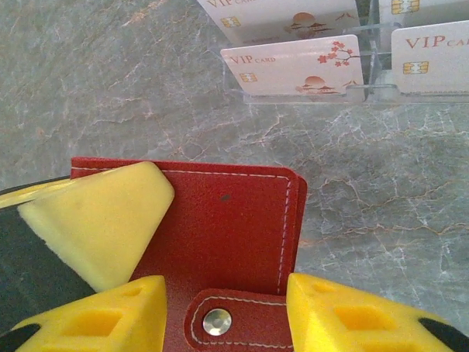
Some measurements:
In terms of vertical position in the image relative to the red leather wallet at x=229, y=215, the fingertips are further down.
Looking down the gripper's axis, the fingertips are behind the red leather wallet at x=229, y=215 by 18 millimeters.
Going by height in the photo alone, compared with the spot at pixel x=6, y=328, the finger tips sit higher.
